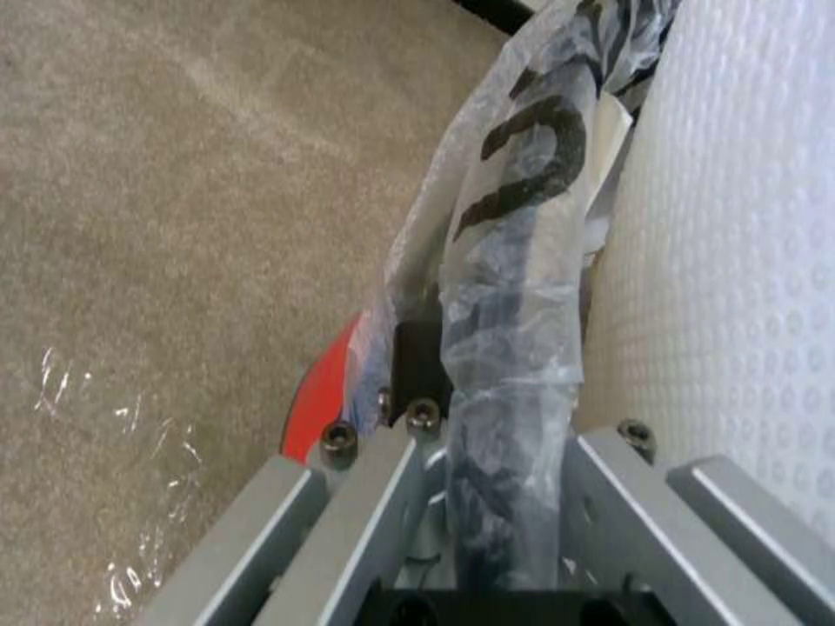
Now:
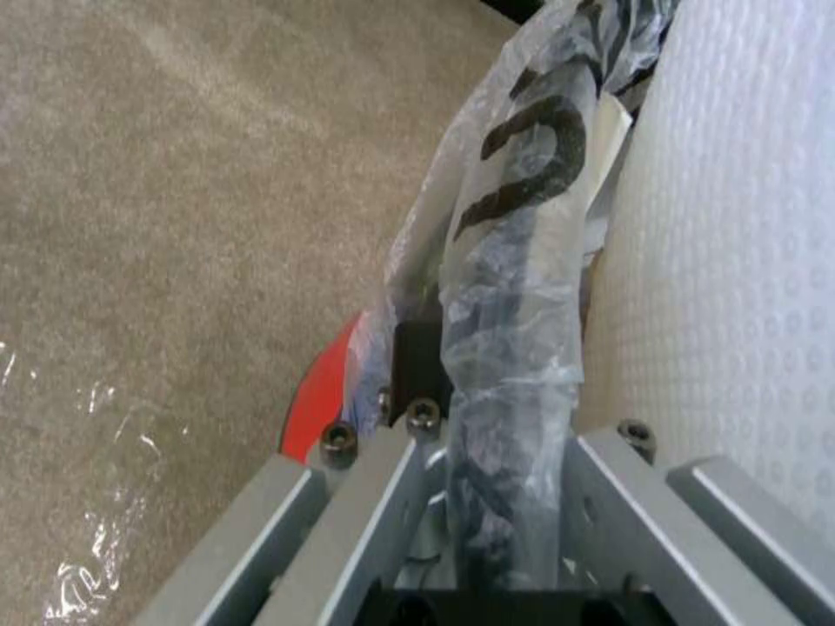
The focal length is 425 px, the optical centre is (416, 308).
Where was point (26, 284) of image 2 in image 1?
[81, 297]
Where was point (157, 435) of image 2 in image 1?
[198, 442]
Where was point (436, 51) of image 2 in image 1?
[460, 79]
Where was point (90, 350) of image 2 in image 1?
[137, 361]
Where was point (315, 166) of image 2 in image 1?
[345, 189]
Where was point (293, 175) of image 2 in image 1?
[325, 197]
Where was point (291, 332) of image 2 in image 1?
[323, 348]
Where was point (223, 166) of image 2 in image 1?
[259, 188]
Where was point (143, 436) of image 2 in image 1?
[184, 443]
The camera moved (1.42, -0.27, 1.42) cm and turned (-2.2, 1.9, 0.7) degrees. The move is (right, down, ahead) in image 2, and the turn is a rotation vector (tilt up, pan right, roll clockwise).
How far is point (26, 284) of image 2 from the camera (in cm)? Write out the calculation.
Match in image 1: (81, 297)
Lens distortion: small
Without the rotation = (81, 297) rotated by (2.2, -1.9, -0.7) degrees = (57, 284)
Disparity in x = 57 - 26 = 31 px
Pixels from centre = 57 - 416 = -359 px
Depth = (focal length * move right - pixels from centre * move ahead) / disparity = (425 * 1.42 - (-359) * 1.42) / 31 = (603.5 - (-509.78)) / 31 = 1113.28 / 31 = 35.9 cm
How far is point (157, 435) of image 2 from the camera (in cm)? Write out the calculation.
Match in image 1: (198, 442)
Lens distortion: small, but non-square pixels can throw off triangulation
Depth by eye: about 35.8 cm
